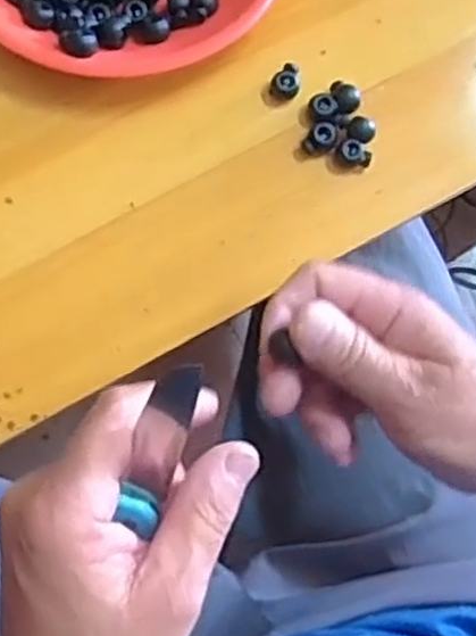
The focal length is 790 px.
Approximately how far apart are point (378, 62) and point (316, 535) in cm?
28.9

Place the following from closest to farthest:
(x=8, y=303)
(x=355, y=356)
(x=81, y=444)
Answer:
(x=81, y=444) < (x=355, y=356) < (x=8, y=303)

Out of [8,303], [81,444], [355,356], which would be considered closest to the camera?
[81,444]

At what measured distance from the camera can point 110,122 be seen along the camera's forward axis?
0.423 meters

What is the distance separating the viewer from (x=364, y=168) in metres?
0.418

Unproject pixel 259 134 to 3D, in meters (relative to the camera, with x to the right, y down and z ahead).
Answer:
(0.012, -0.100, 0.422)

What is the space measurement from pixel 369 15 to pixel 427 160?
0.093 meters

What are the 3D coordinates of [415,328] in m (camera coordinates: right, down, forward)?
(0.075, 0.004, 0.335)

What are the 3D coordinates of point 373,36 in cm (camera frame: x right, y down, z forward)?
(7.7, -15.9, 43.3)

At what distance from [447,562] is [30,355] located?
27.0cm

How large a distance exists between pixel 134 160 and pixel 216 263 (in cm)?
7.2

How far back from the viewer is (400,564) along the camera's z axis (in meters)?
0.480

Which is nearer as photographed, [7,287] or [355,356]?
[355,356]

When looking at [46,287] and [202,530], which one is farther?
[46,287]

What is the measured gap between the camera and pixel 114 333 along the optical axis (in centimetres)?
40.4

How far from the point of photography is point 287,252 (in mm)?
417

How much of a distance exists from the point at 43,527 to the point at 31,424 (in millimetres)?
126

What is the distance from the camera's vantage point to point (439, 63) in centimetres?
43.0

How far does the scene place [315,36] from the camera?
0.432 metres

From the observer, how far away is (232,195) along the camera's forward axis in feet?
1.378

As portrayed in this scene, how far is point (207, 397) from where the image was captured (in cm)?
32.4

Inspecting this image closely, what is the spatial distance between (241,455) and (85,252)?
0.518ft
